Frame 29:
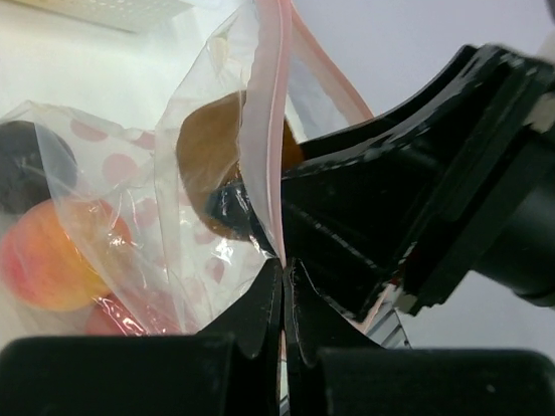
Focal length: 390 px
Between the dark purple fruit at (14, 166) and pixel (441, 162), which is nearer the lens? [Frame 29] pixel (441, 162)
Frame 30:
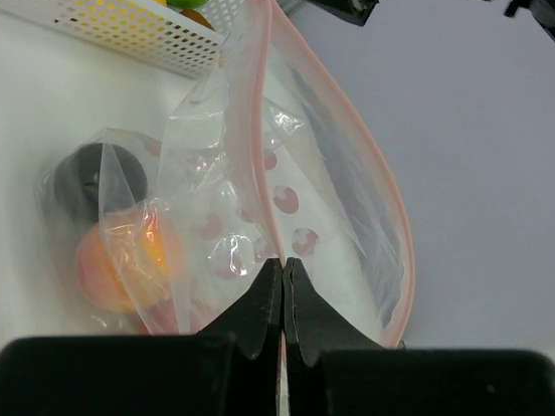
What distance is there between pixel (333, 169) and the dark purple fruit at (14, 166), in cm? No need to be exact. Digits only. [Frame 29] 26
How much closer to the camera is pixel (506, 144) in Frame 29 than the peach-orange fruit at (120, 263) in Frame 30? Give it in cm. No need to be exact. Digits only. 16
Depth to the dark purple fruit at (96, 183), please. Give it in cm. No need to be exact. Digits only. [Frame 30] 31
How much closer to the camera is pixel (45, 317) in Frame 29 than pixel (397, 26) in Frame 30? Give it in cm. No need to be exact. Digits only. 44
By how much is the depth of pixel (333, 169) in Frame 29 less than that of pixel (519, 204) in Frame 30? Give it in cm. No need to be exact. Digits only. 46
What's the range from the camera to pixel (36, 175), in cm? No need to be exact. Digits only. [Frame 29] 30
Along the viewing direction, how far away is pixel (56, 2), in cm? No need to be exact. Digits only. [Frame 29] 36
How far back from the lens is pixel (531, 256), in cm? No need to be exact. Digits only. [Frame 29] 13
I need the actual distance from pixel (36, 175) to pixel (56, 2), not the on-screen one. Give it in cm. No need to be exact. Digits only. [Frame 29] 18
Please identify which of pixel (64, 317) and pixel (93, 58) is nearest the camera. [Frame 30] pixel (64, 317)
